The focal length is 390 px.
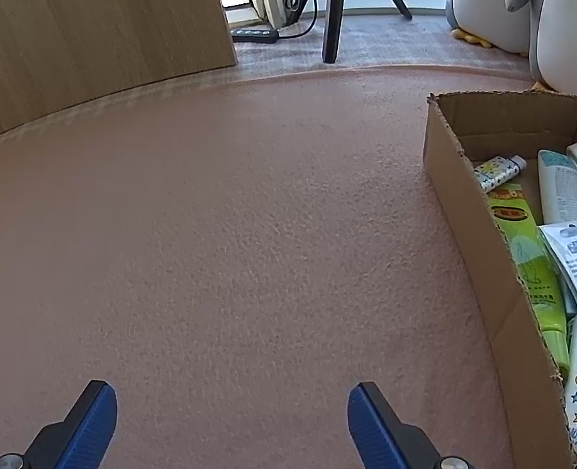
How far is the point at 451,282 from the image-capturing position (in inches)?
9.11

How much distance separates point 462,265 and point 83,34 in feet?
1.601

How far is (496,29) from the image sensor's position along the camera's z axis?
396mm

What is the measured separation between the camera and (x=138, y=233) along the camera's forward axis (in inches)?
11.49

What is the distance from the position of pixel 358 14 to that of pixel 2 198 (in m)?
0.542

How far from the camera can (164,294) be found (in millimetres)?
252

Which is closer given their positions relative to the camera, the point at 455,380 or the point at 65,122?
the point at 455,380

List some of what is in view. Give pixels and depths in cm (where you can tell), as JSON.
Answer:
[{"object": "green tube", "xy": [531, 257], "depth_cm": 20.8}, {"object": "cardboard box", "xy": [474, 220], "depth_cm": 20.6}, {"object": "white tube", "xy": [562, 188]}]

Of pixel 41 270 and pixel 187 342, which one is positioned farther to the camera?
pixel 41 270

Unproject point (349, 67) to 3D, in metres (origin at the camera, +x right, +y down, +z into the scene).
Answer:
(0.073, -0.187, 0.405)

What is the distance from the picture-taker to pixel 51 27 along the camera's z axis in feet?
1.265

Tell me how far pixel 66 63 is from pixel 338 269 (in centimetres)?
44.7

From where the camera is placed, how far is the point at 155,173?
1.097ft

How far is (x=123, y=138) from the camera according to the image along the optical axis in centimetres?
38.2

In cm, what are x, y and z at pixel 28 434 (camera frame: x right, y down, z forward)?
(-17.5, 13.3, 19.4)

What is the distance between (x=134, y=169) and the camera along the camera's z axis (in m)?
0.343

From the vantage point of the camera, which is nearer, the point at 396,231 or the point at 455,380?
the point at 455,380

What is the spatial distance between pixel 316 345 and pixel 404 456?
145 mm
